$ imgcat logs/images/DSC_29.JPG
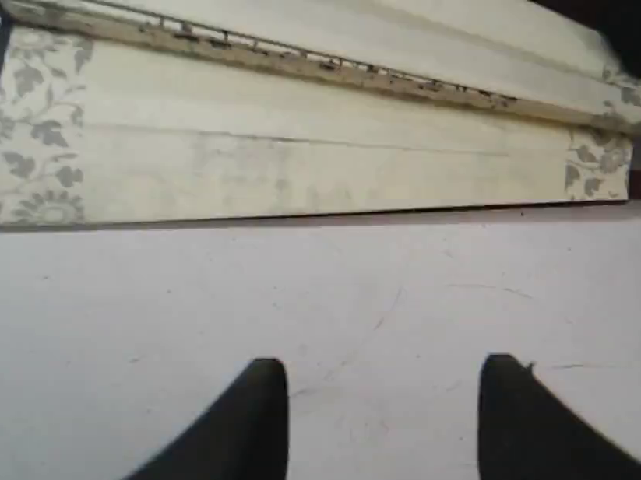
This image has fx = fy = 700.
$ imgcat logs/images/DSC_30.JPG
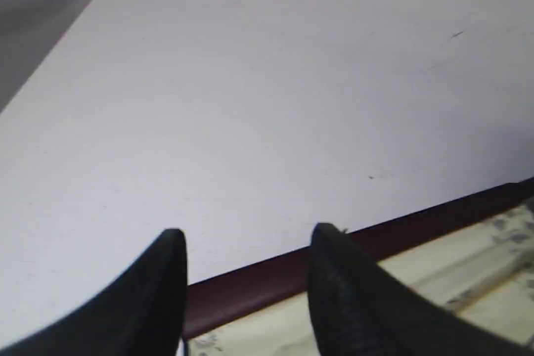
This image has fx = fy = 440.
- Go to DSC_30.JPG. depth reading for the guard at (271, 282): 260 millimeters
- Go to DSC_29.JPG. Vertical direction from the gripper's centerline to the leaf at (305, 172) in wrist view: up
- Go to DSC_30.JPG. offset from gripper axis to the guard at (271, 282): 20 millimeters right / 91 millimeters down
